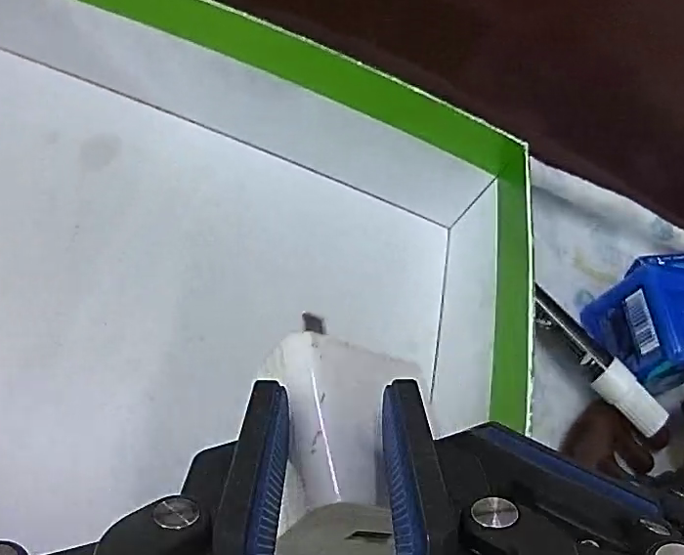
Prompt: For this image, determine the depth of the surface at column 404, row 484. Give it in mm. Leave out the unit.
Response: 94

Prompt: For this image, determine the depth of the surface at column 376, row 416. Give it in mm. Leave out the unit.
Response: 132

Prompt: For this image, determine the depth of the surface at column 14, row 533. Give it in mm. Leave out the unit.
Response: 161

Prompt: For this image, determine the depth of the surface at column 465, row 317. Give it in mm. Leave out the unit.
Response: 244

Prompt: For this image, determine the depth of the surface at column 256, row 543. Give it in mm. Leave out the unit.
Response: 78

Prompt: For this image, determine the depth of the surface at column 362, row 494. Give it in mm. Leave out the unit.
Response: 119

